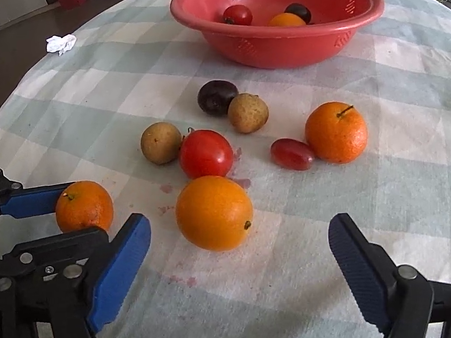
1. In the camera image, which one lacks the other on its left side: the small dark red fruit near (292, 154) or the tomato near (206, 151)?
The tomato.
2. If you widened the canvas to add room next to the small dark red fruit near (292, 154) on the side away from the tomato near (206, 151), which edge would you extend, left or right?
Right.
